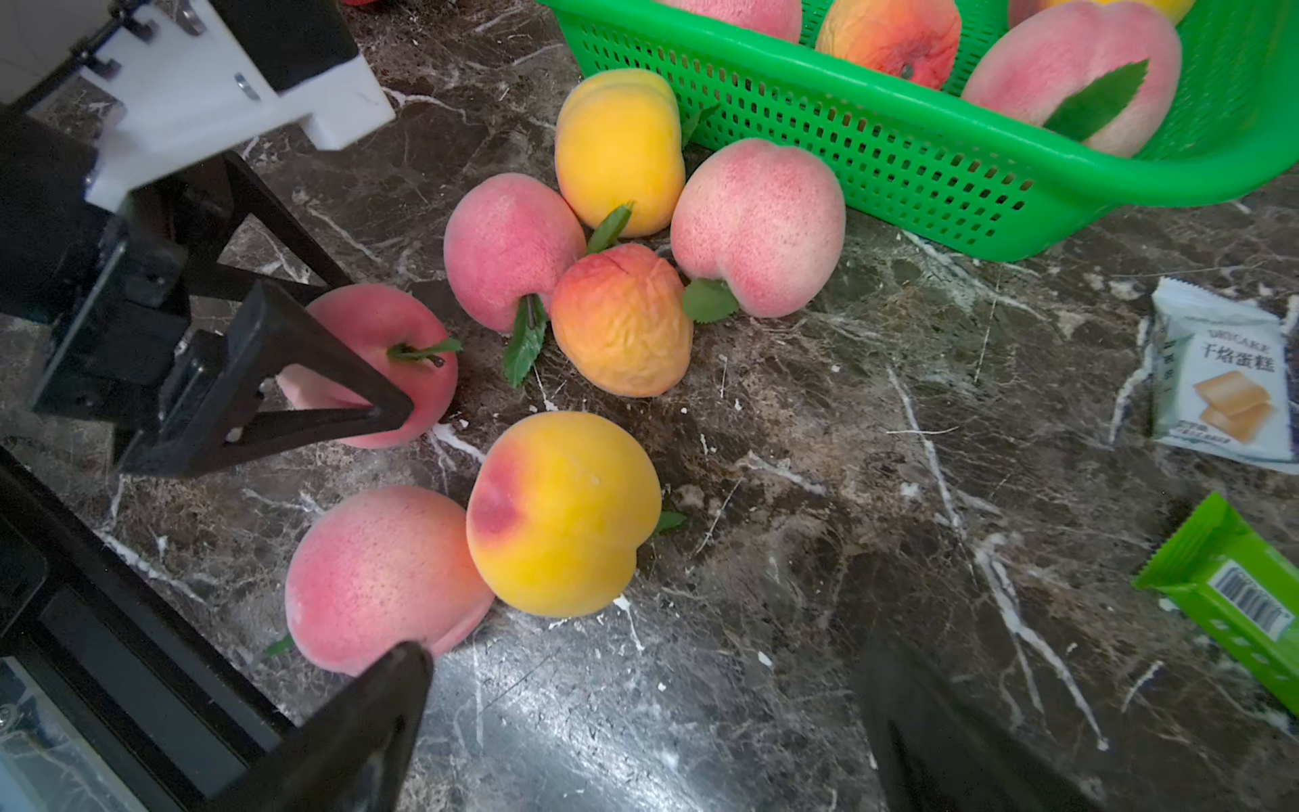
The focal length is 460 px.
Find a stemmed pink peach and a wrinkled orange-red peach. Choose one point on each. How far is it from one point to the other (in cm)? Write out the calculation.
Stemmed pink peach: at (394, 317), depth ≈ 21.6 cm
Wrinkled orange-red peach: at (623, 320), depth ≈ 20.3 cm
Gap in the image plane ≈ 11.0 cm
Depth gap = 21.6 − 20.3 = 1.3 cm
Straight-line distance = √(gap in the image plane² + depth gap²) = √(11.0² + 1.3²) = 11.1 cm
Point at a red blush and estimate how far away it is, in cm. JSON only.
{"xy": [498, 509], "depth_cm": 17.5}
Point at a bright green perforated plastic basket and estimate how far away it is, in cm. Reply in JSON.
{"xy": [914, 163], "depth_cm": 21.3}
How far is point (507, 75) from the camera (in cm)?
34.6
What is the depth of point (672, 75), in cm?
24.5
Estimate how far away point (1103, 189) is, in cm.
16.2
